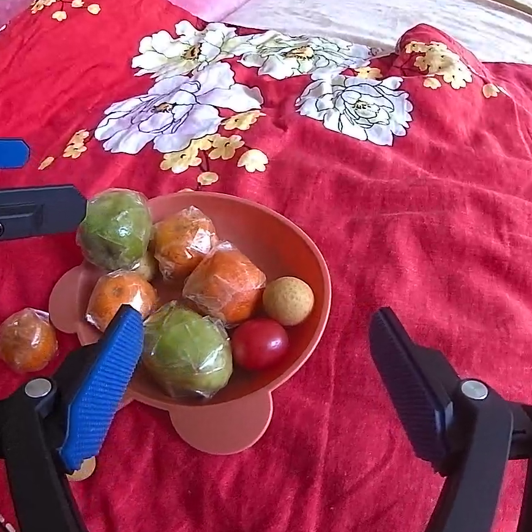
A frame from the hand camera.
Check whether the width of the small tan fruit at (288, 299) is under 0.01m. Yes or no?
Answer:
no
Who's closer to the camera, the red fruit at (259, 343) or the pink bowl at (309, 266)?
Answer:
The red fruit is closer to the camera.
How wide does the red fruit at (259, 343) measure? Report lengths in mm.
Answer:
I'd estimate 28mm.
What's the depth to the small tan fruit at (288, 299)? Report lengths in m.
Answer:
Maybe 0.182m.
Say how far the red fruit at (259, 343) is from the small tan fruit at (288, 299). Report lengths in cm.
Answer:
About 2.6cm apart.
